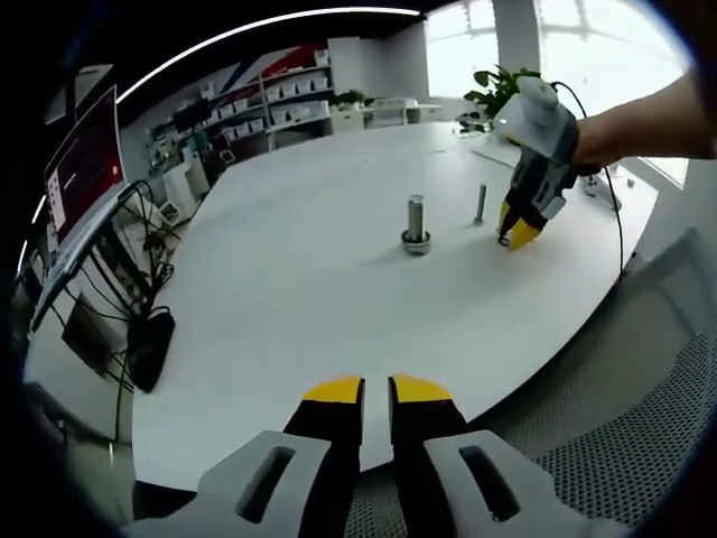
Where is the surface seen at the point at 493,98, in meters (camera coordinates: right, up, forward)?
(0.502, 0.719, 0.678)

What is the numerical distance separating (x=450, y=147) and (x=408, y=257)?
0.586m

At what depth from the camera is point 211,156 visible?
3007 mm

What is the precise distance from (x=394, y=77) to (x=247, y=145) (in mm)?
3267

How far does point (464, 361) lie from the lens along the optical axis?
0.574 ft

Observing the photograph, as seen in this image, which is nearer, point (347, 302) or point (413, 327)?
point (413, 327)

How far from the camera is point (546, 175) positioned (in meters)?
0.189

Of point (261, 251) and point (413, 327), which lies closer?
point (413, 327)

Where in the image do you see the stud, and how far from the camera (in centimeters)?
(416, 223), 26.0 centimeters

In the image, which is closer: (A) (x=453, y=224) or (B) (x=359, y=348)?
(B) (x=359, y=348)

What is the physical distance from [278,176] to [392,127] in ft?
2.442

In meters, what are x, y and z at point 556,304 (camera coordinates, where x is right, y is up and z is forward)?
(0.200, -0.034, 0.198)

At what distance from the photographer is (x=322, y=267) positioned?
28.0cm

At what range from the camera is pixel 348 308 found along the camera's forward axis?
0.230 metres

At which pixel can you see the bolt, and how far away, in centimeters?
[482, 204], 29.7 centimeters

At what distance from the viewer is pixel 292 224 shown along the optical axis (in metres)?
0.368

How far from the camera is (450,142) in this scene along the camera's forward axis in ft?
2.345

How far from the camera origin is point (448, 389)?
160mm

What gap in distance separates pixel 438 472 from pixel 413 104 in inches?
145.12
